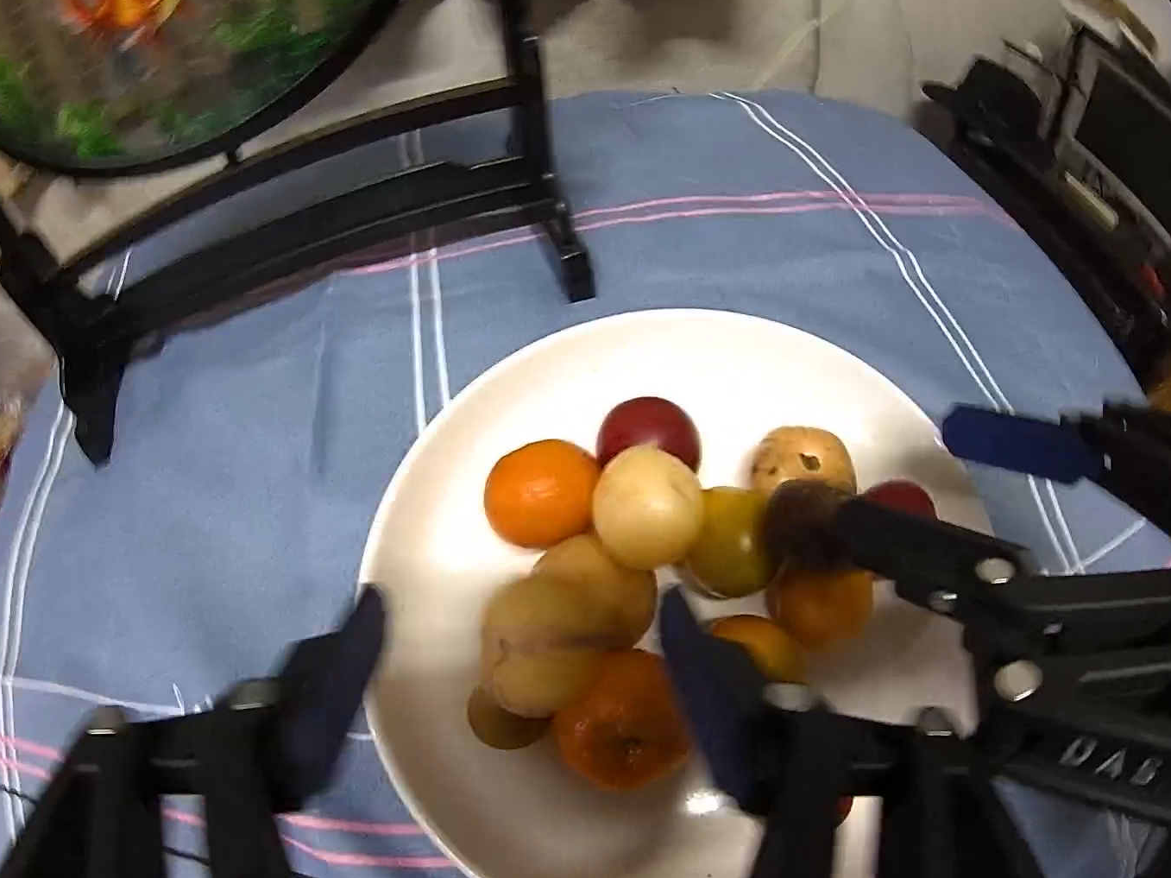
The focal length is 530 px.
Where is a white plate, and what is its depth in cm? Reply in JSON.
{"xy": [646, 867], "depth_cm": 13.5}
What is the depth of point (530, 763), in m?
0.164
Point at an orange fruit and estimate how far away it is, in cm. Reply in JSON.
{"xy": [541, 485], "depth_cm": 17.9}
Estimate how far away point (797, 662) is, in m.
0.147
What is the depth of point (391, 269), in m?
0.325
